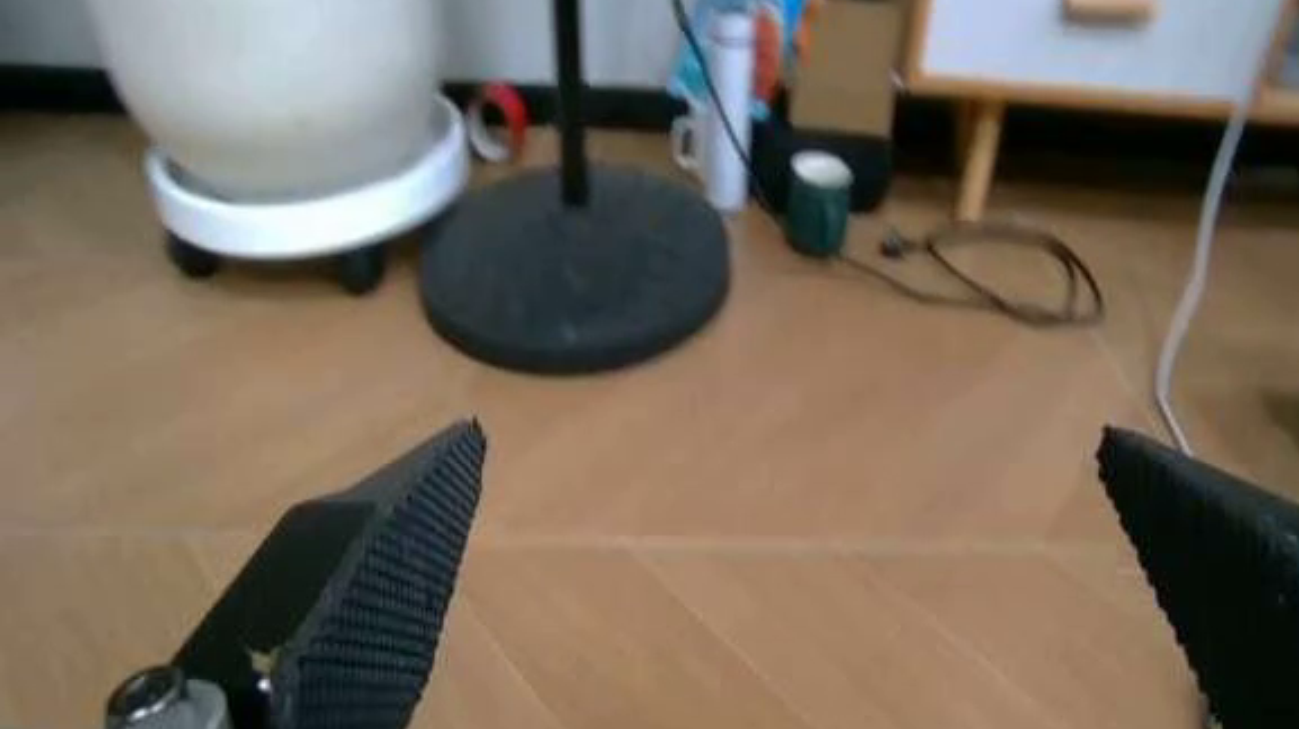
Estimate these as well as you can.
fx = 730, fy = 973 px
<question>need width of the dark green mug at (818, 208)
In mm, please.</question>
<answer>Around 86 mm across.</answer>
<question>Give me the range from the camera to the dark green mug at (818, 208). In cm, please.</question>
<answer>Roughly 102.3 cm from the viewpoint.</answer>
